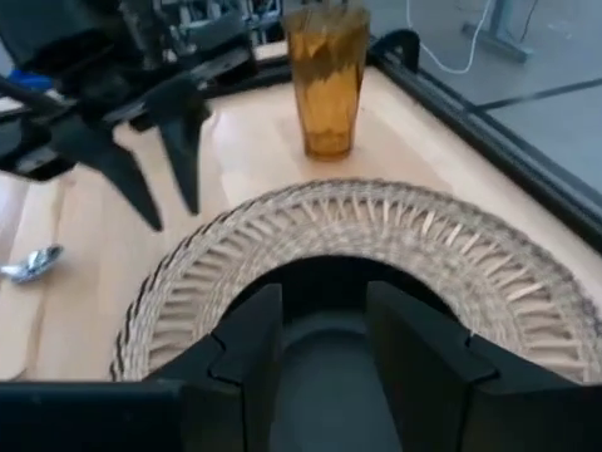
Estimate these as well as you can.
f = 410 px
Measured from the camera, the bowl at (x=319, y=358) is 305 mm away.
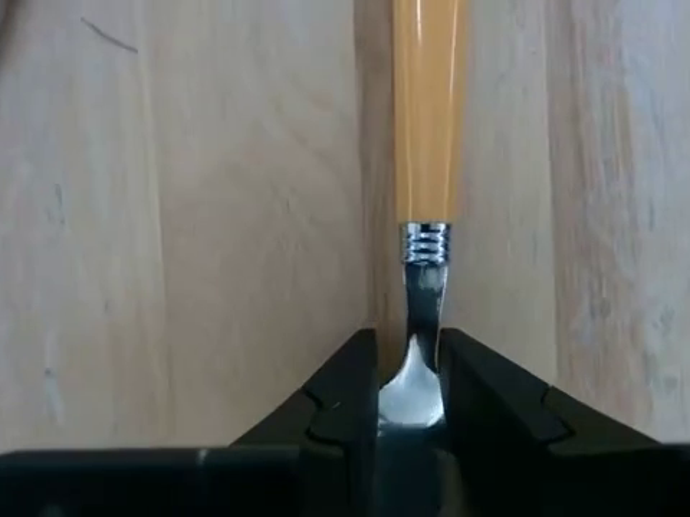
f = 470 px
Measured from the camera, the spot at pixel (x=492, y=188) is 112 mm away.
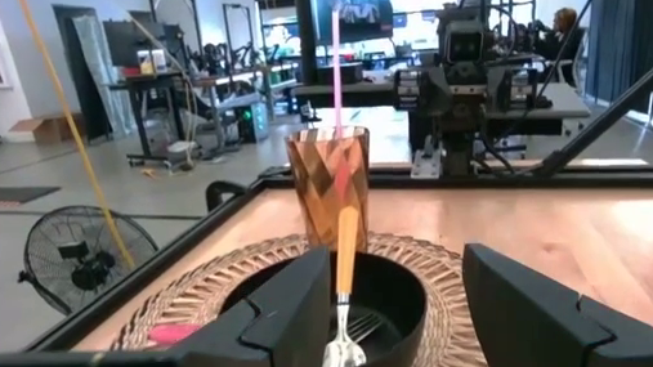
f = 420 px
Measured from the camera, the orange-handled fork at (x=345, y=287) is 356 mm away.
